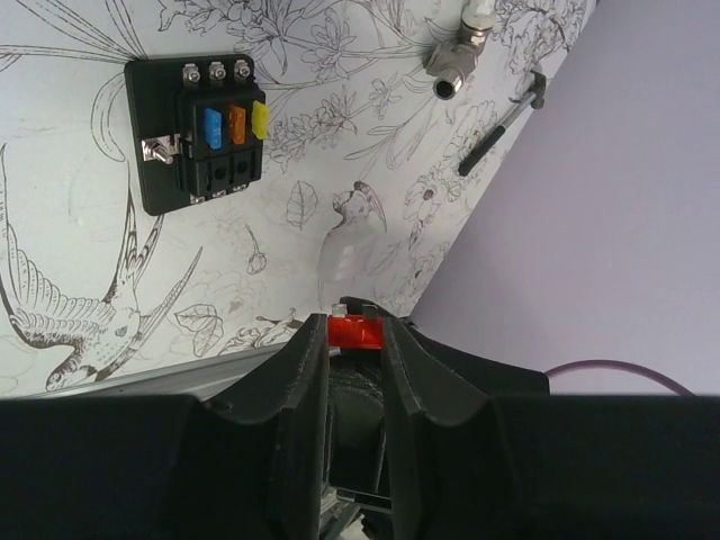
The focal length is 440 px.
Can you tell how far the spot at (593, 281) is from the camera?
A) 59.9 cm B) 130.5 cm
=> A
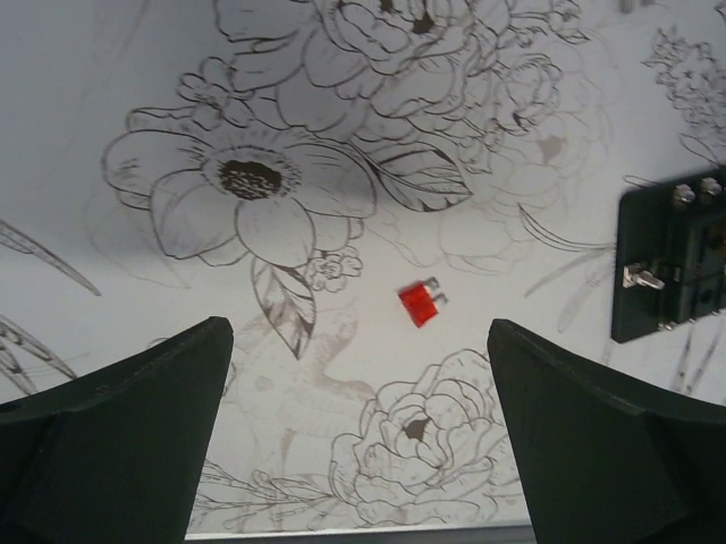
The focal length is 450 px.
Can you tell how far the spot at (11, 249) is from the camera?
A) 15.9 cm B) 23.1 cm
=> A
